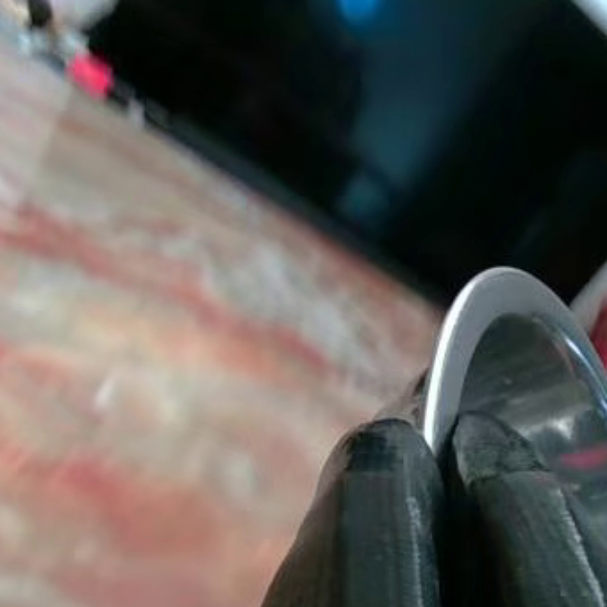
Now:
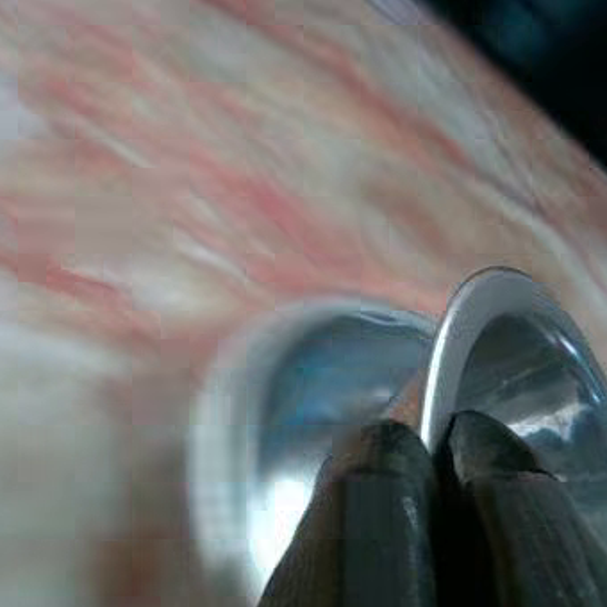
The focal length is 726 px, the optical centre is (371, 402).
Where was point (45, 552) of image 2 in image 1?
out of view
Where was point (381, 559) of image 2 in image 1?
on the gripper
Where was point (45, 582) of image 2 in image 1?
out of view
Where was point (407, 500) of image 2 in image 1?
on the gripper
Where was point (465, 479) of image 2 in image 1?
on the gripper
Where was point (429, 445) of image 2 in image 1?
on the gripper
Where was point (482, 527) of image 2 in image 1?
on the gripper
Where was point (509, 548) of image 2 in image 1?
on the gripper
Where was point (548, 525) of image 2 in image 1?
on the gripper
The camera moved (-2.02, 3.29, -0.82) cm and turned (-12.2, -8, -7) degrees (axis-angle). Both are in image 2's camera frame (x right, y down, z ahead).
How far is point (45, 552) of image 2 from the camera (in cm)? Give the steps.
Same point in image 1: out of view, so can't triangulate
Depth ≈ 16.6 cm
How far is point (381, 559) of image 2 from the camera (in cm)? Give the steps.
Same point in image 1: it moves with the camera, so can't triangulate
Depth ≈ 6.3 cm
